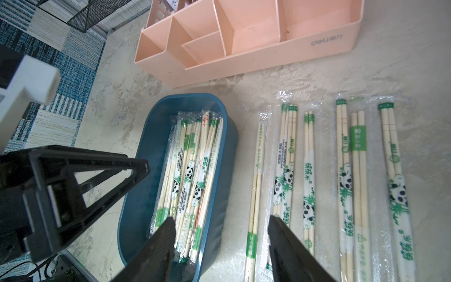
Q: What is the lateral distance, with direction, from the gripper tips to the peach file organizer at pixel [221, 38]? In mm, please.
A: left by 4 millimetres
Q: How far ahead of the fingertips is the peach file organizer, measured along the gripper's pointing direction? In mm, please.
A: about 213 millimetres
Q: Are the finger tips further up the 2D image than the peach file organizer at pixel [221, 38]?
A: no
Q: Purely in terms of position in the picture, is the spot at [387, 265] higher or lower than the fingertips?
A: lower
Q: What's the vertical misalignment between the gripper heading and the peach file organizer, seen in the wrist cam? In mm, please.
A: up by 108 millimetres
